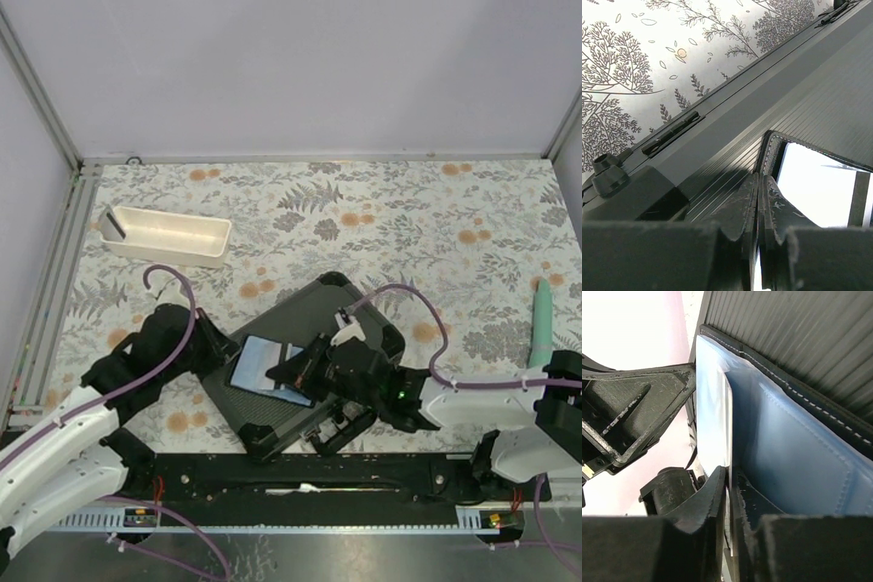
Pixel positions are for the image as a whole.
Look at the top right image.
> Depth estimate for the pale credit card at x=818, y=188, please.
approximately 17.2 centimeters
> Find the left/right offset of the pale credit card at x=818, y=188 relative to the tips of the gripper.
right: 3.8 centimeters
